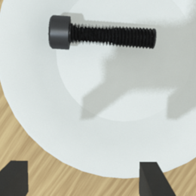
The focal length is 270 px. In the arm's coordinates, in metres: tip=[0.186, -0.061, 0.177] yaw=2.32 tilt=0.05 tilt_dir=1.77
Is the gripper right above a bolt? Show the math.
Bolt: pixel (112, 36)
Spot straight below the gripper: (86, 135)
Gap right in the image ≈ 0.020 m
Gap up in the image ≈ 0.079 m
Image right, in the arm's axes = (cos(yaw), sin(yaw)) = (cos(2.32), sin(2.32)) = (-0.681, 0.732)
Image up, in the arm's axes = (-sin(yaw), cos(yaw)) = (-0.732, -0.681)
Move = gap right · image right + gap up · image up = 0.020 · (-0.681, 0.732) + 0.079 · (-0.732, -0.681) = (-0.071, -0.039) m
Target = tip + move = (0.186, -0.061) + (-0.071, -0.039) = (0.115, -0.100) m
Length of the move = √((-0.071)² + (-0.039)²) = 0.081 m
Lined up (within 0.02 m)? 0.081 ≥ 0.02, so no
